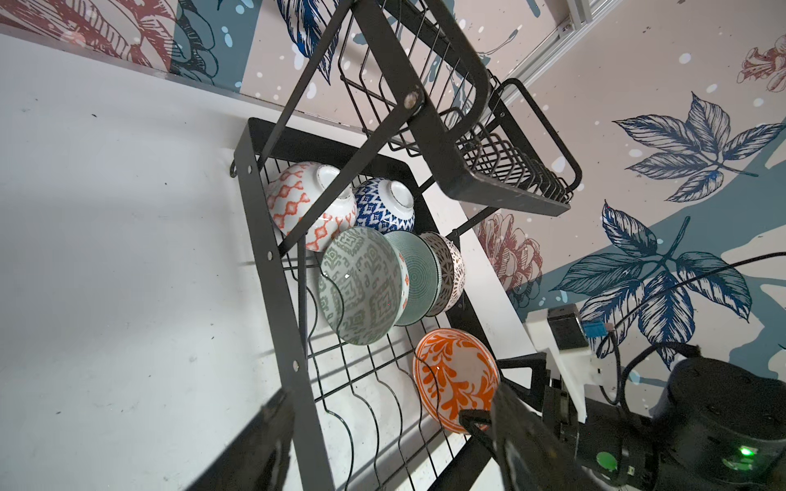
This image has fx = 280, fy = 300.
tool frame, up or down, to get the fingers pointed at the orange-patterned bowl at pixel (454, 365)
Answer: The gripper should go down.
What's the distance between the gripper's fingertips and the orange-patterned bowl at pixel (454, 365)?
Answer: It's 11 in.
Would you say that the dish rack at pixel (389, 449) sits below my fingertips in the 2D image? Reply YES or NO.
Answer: YES.
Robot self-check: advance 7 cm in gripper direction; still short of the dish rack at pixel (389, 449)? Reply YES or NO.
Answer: YES
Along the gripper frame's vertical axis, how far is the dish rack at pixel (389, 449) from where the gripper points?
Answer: Move the gripper 10 in down.
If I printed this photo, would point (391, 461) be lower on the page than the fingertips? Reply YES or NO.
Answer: YES.
